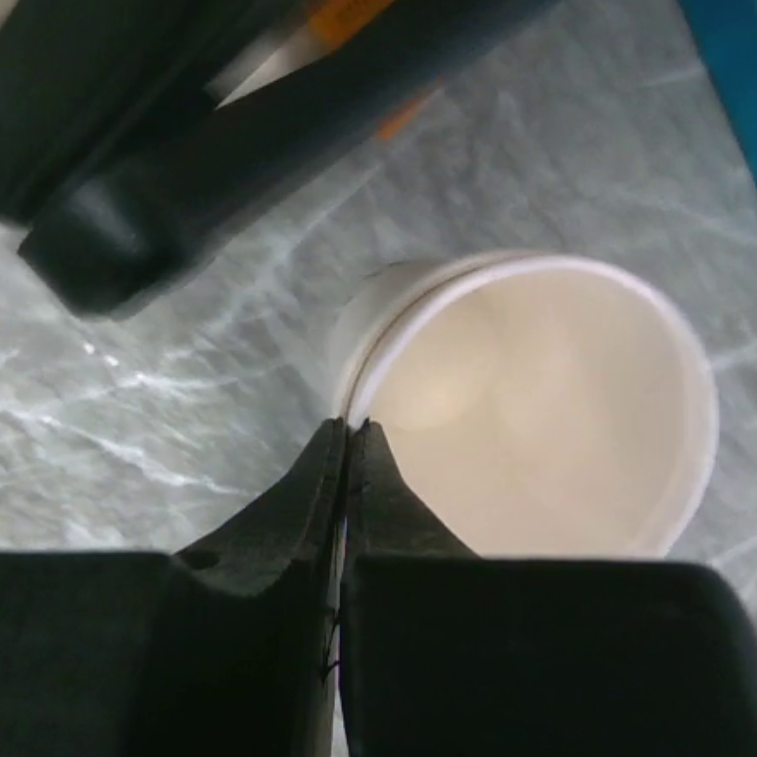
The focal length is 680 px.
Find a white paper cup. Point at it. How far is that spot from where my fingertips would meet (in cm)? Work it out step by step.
Where the fingertips would meet: pixel (350, 437), depth ≈ 14.9 cm
White paper cup: pixel (539, 390), depth ≈ 19.6 cm
Ahead = object depth - fingertip depth = 19.6 - 14.9 = 4.7 cm
Right of the fingertips ≈ 5.3 cm
Down from the fingertips ≈ -0.8 cm
Straight-line distance = √(ahead² + right² + down²) = √(4.7² + 5.3² + (-0.8)²) = 7.1 cm
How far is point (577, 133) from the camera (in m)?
0.317
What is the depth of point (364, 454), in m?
0.121
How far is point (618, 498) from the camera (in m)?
0.178
